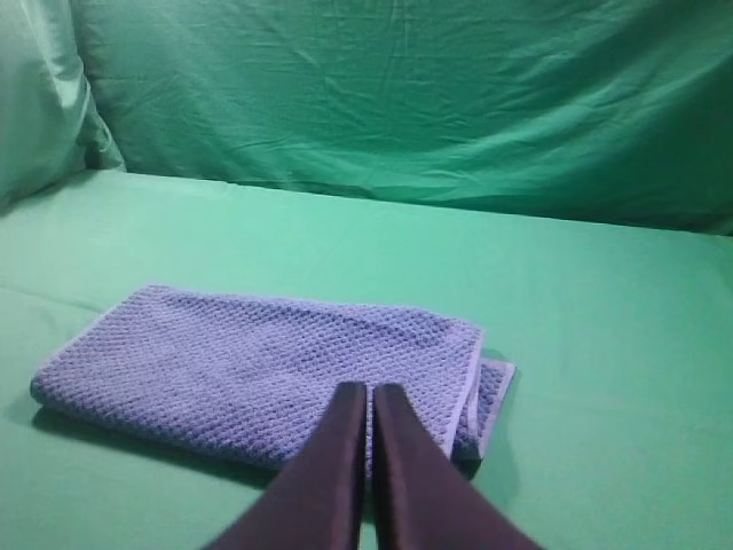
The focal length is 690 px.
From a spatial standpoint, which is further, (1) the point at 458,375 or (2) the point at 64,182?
(2) the point at 64,182

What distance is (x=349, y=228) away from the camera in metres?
0.838

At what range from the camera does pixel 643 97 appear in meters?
0.748

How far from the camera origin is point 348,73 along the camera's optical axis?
0.856 m

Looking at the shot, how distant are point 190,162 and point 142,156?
0.086 m

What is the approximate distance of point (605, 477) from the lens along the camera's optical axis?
47.4 cm

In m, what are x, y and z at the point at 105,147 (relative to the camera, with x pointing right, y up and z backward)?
(-0.377, 0.223, -1.063)

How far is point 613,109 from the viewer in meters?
0.763

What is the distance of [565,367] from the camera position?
1.892 ft

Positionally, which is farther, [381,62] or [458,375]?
[381,62]

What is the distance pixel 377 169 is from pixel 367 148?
3.1cm

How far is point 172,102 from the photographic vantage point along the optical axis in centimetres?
98.1

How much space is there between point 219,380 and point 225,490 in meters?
0.103

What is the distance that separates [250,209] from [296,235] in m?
0.106

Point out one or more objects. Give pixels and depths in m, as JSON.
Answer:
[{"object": "towel", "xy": [251, 366], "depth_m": 0.568}]

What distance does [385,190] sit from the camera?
3.053 ft

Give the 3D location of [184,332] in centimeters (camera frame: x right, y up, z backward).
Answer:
(-15.0, -3.4, -61.6)
